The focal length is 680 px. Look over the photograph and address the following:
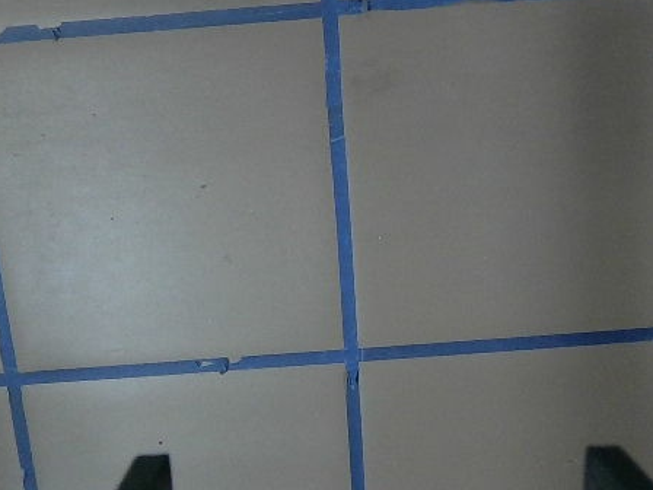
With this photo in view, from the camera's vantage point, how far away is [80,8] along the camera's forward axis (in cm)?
43.4

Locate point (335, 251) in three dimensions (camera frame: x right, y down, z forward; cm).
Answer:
(0.7, 0.5, 47.4)

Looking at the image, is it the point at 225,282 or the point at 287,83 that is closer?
the point at 287,83

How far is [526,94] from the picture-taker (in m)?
0.450

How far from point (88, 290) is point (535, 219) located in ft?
1.041

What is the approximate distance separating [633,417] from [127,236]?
391 mm

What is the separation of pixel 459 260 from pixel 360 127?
0.382 ft

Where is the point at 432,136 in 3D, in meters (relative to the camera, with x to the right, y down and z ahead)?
(0.071, -0.073, 0.456)

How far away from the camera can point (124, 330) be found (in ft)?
1.593

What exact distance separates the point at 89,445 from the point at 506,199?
13.86 inches

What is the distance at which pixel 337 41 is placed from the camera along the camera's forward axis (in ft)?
1.445

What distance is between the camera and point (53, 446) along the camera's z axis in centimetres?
50.6

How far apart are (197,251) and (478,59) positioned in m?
0.231

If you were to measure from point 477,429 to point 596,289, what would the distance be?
0.135 metres

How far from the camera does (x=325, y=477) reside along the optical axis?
1.693ft

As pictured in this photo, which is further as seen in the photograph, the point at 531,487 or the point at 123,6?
the point at 531,487

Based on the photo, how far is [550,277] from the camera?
481mm

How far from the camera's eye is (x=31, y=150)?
1.492ft

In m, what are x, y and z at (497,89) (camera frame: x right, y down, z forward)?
(0.114, -0.104, 0.449)

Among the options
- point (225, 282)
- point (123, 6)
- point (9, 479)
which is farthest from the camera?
point (9, 479)

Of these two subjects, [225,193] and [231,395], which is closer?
[225,193]

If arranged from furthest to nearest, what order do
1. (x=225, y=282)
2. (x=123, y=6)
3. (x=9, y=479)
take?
1. (x=9, y=479)
2. (x=225, y=282)
3. (x=123, y=6)

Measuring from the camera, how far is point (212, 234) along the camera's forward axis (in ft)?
1.543
